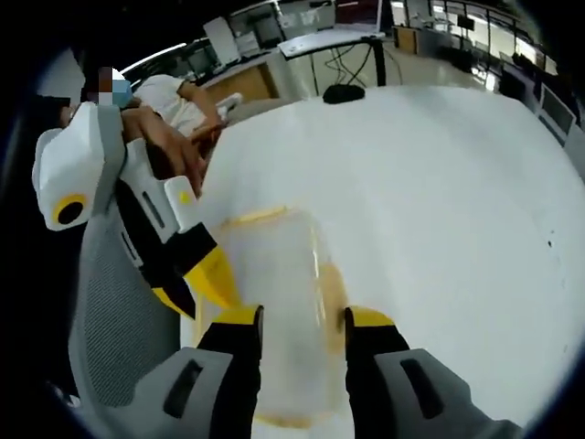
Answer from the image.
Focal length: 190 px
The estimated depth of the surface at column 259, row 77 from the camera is 1300 millimetres.
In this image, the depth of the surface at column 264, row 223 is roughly 254 millimetres.
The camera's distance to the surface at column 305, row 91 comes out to 1757 millimetres.
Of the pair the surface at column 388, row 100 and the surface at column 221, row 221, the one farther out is the surface at column 388, row 100.
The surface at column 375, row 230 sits 206 millimetres from the camera.
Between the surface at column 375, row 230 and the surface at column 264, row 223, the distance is 140 millimetres.
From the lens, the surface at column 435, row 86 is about 347 millimetres away.
